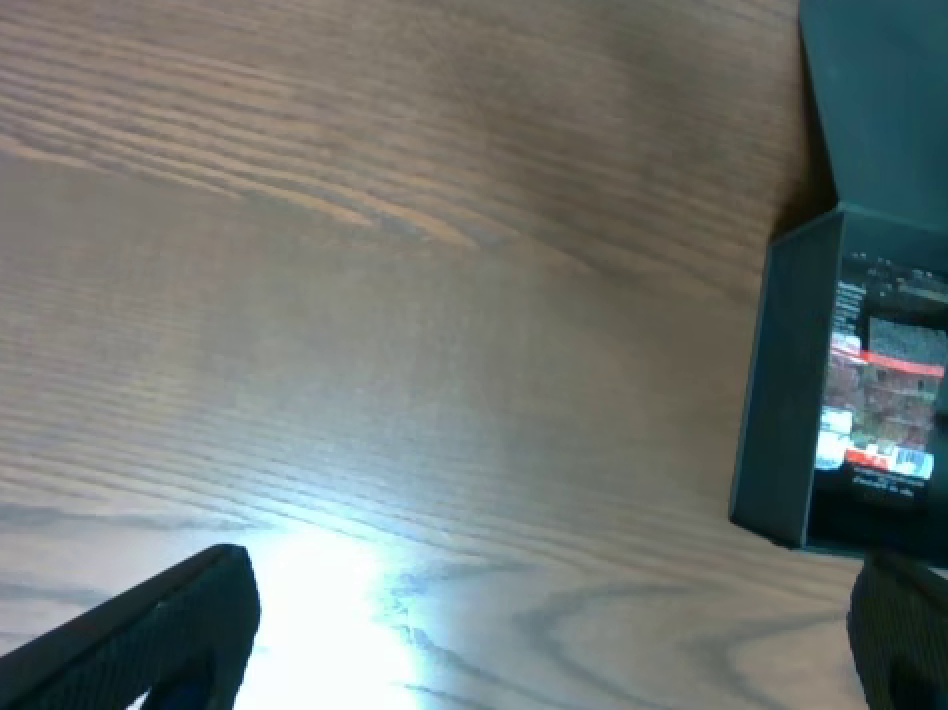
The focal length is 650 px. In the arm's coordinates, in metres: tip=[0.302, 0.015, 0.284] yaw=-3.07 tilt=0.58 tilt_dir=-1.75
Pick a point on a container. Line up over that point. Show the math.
Container: pixel (785, 421)
Spot straight below the gripper: (466, 456)
Offset right in the picture ≈ 0.176 m
Offset up in the picture ≈ 0.023 m
Picture right, in the arm's axes = (cos(yaw), sin(yaw)) = (cos(-3.07), sin(-3.07)) = (-0.997, -0.072)
Picture up, in the arm's axes = (-sin(yaw), cos(yaw)) = (0.072, -0.997)
Move = offset right × picture right + offset up × picture up = 0.176 × (-0.997, -0.072) + 0.023 × (0.072, -0.997) = (-0.174, -0.036) m
New position = tip + move = (0.302, 0.015) + (-0.174, -0.036) = (0.128, -0.021) m
Distance to move = √((-0.174)² + (-0.036)²) = 0.178 m
Lined up to begin with (within 0.02 m)? 0.178 ≥ 0.02, so no
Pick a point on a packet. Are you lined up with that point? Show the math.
Packet: pixel (887, 383)
Spot straight below the gripper: (466, 456)
Offset right in the picture ≈ 0.262 m
Offset up in the picture ≈ 0.048 m
Picture right, in the arm's axes = (cos(yaw), sin(yaw)) = (cos(-3.07), sin(-3.07)) = (-0.997, -0.072)
Picture up, in the arm's axes = (-sin(yaw), cos(yaw)) = (0.072, -0.997)
Move = offset right × picture right + offset up × picture up = 0.262 × (-0.997, -0.072) + 0.048 × (0.072, -0.997) = (-0.258, -0.067) m
New position = tip + move = (0.302, 0.015) + (-0.258, -0.067) = (0.044, -0.052) m
Distance to move = √((-0.258)² + (-0.067)²) = 0.267 m
Lined up (within 0.02 m)? 0.267 ≥ 0.02, so no
